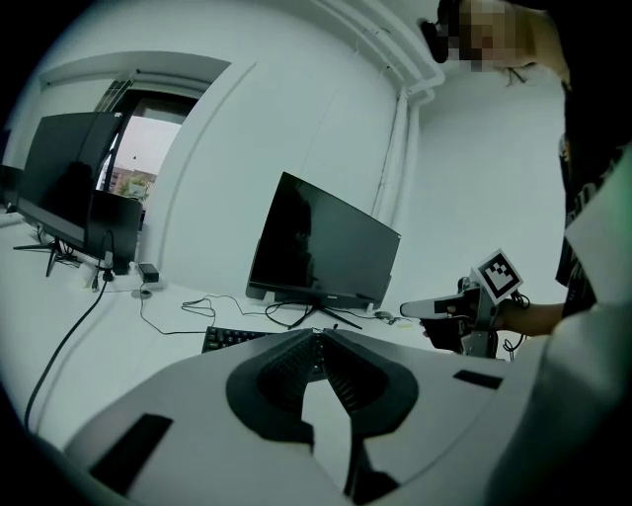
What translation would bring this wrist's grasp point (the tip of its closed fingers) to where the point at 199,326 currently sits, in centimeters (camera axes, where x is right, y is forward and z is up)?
(-31.3, 19.2, -13.3)

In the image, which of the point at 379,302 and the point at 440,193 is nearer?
the point at 379,302

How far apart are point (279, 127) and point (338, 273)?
0.71 metres

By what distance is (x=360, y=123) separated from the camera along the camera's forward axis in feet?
2.54

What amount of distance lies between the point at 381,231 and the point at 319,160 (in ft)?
1.56

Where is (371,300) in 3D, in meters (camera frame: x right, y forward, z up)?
(0.255, 0.681, -0.227)

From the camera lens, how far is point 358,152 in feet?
2.63

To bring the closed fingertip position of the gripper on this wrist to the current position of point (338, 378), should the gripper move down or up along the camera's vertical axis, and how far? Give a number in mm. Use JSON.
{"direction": "down", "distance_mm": 35}

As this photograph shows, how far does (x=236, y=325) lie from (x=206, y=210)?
447mm

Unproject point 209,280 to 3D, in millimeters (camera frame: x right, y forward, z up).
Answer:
(-432, 512, -104)

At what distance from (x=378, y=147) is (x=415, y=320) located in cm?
123.8

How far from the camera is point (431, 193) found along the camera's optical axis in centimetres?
94.4

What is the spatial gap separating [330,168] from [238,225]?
543 mm

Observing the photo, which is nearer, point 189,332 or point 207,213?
point 189,332

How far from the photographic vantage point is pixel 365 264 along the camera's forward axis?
621 mm

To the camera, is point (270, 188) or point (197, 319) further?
point (270, 188)

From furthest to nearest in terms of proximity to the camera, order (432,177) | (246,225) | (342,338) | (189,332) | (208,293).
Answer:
(432,177), (246,225), (208,293), (189,332), (342,338)

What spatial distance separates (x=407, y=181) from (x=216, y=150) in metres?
1.19

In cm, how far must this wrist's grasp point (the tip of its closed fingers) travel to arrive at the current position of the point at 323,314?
56.2

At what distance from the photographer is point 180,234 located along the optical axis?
0.46 metres

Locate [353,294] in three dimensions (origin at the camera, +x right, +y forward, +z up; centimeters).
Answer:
(14.6, 61.7, -17.1)

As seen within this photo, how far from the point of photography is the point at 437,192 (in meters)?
0.90

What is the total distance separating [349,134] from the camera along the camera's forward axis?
748 mm

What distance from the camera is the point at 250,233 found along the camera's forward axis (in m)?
0.59

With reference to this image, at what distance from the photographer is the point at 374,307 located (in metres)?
0.86

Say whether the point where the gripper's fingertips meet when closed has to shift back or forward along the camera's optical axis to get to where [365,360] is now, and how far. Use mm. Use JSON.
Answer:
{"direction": "back", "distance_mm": 43}

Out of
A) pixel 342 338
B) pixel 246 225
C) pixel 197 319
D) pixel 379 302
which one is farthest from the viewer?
pixel 379 302
